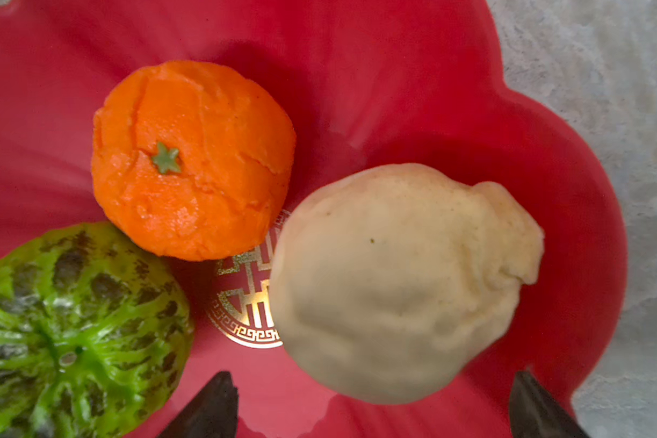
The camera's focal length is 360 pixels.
If someone viewed this photo upside down, would the green ball look higher than the cream bulb to them?
(1) yes
(2) no
=> 1
Reading the picture like a line of English text, which of the green ball or the cream bulb would you reach first?
(1) the green ball
(2) the cream bulb
=> 1
If the green ball slides left in the image, does the sideways gap between it and the cream bulb get smaller?
(1) yes
(2) no
=> 2
